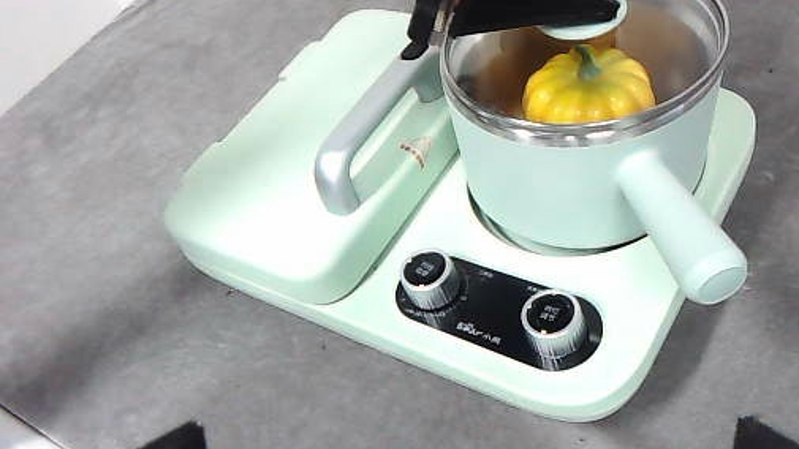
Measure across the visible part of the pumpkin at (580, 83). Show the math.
True size ≈ 7.5 cm
Edges: (527, 83), (651, 83)
Size in pixels = 651 − 527 = 124 px
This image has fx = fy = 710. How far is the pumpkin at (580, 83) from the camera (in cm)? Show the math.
Depth = focal length × true size ÷ size in pixels = 710 × 7.5 ÷ 124 = 42.9 cm
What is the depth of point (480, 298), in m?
0.42
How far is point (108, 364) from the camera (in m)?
0.55
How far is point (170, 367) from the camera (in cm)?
53.2
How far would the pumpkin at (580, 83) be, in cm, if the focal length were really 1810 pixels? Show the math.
Depth = focal length × true size ÷ size in pixels = 1810 × 7.5 ÷ 124 = 109.5 cm
